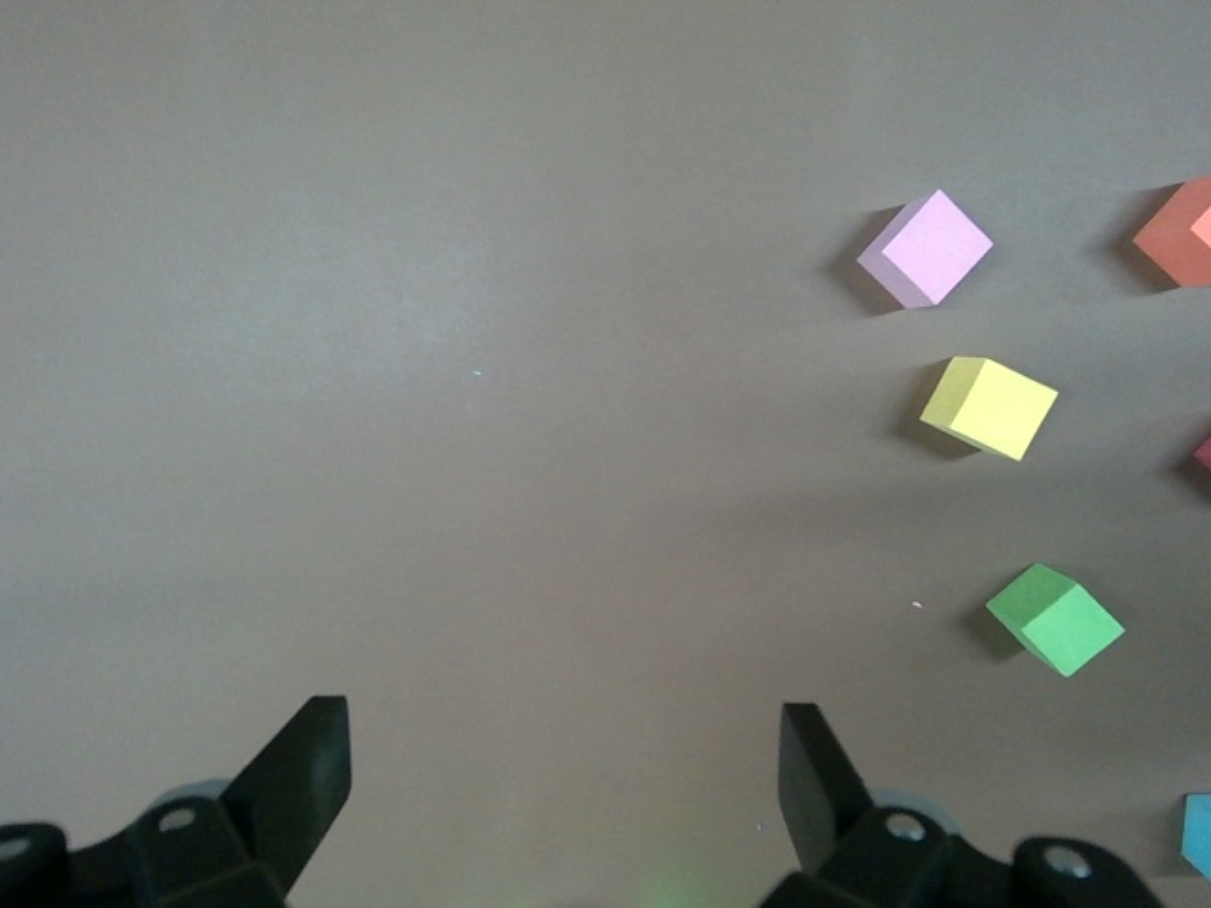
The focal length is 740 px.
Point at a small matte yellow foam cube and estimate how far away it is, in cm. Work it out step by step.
Position in the image: (986, 405)
Opposite edges: (942, 382), (1038, 430)
Apparent size = √((1038 − 942)² + (430 − 382)²) = 107 px
True size ≈ 8.0 cm
Depth = focal length × true size ÷ apparent size = 740 × 8.0 ÷ 107 = 55.3 cm
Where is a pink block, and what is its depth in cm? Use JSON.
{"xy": [931, 244], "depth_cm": 54.1}
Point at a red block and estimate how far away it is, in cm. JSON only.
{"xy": [1175, 237], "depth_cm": 55.9}
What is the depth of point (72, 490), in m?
0.643
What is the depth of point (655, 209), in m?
0.598
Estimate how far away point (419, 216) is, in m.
0.600
